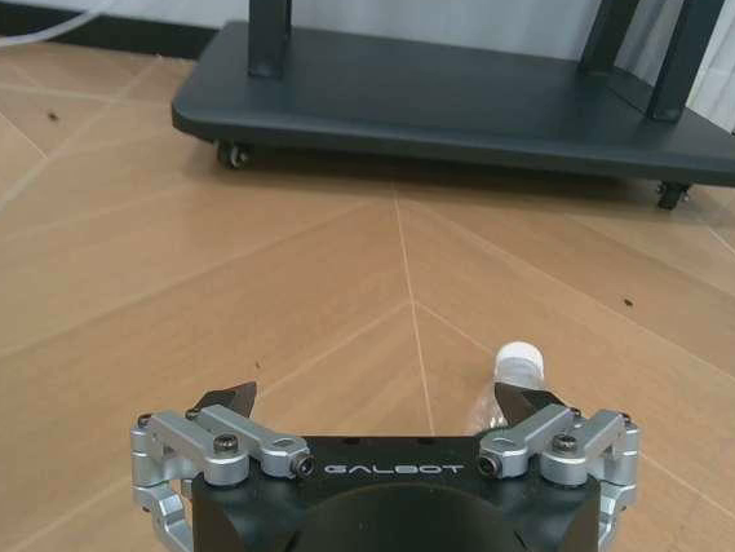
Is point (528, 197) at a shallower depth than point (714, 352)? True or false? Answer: False
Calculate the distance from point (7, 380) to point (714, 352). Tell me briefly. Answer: Best guess: 55.7 cm.
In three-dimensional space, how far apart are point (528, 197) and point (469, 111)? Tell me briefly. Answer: Close to 13.1 cm.
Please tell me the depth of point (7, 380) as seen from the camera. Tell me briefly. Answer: About 31.9 cm.
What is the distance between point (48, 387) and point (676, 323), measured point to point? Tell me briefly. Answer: They're about 52.0 cm apart.
